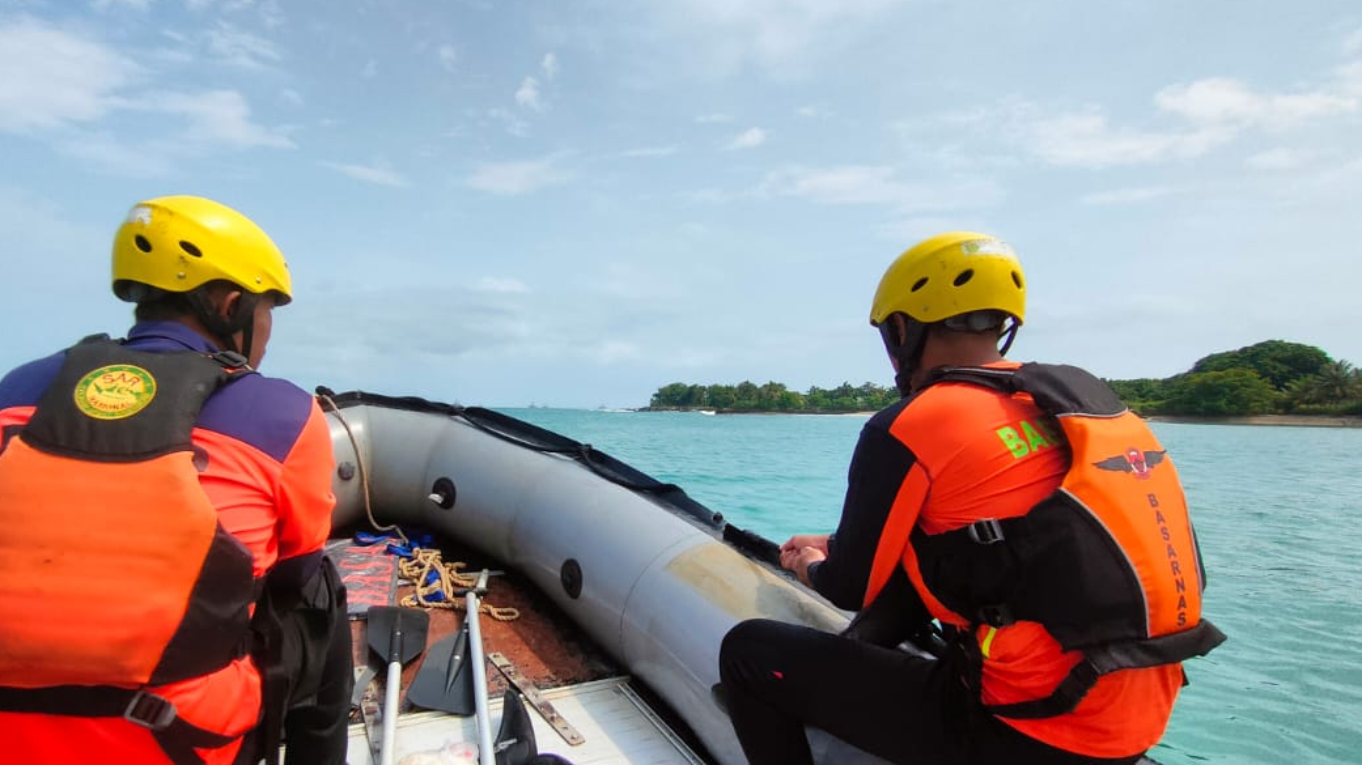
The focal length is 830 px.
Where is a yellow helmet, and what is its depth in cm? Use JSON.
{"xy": [194, 249], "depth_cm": 119.7}
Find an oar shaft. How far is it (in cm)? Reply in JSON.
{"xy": [482, 712], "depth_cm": 153.6}
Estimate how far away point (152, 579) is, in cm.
88.8
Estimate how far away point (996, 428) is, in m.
1.089
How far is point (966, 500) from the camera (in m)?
1.094
